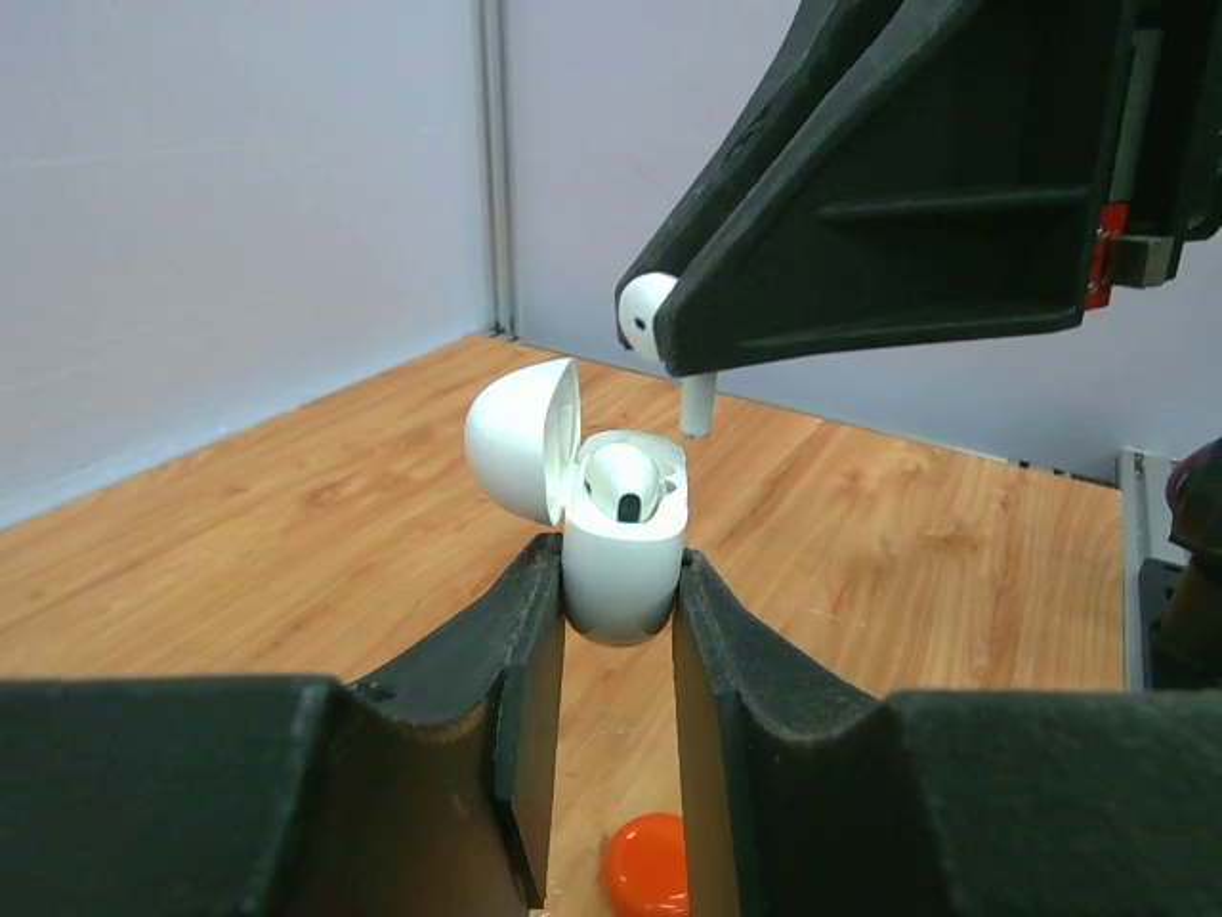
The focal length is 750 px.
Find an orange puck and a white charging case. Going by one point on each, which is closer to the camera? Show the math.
Orange puck: at (646, 854), depth ≈ 30.8 cm
White charging case: at (527, 459), depth ≈ 11.8 cm
Comparison: 11.8 < 30.8
Closer to the camera: white charging case
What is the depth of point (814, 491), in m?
0.62
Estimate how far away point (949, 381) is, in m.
0.76
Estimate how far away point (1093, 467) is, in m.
0.72
